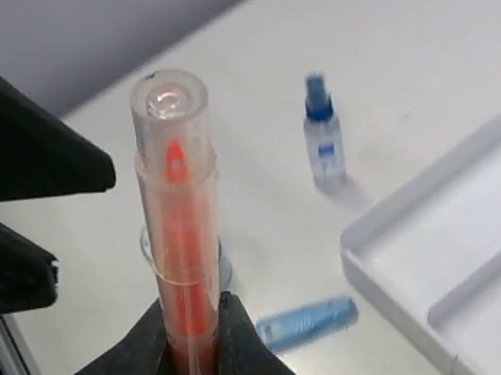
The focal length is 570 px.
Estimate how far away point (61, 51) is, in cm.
70.1
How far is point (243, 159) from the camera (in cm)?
59.5
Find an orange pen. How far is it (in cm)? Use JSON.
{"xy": [174, 159], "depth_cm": 10.1}
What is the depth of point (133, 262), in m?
0.56
